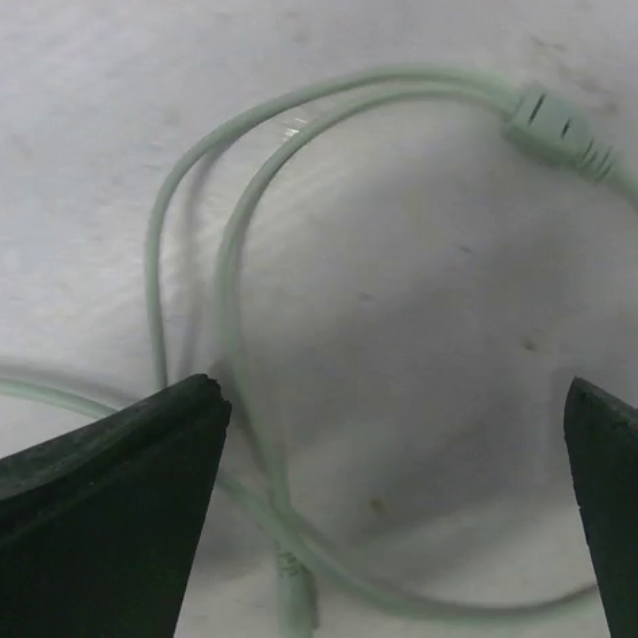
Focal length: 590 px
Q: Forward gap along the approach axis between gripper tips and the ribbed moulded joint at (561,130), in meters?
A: 0.048 m
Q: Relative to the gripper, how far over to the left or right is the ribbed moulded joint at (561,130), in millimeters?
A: right by 43 mm
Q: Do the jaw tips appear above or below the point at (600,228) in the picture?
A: below
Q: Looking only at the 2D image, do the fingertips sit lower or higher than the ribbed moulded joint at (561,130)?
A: lower
